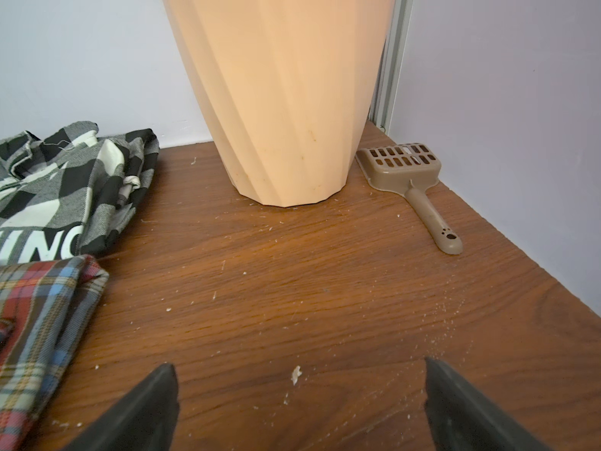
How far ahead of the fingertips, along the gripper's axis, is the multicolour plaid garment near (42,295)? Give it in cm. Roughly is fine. 8 centimetres.
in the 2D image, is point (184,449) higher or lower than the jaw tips Lower.
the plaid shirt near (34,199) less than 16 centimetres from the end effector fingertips No.
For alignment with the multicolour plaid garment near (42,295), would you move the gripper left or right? Left.
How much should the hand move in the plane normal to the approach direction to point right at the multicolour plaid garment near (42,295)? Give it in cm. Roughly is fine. Left by 18 centimetres, then down by 4 centimetres.
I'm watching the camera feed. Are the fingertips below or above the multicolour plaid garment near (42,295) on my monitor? Below.
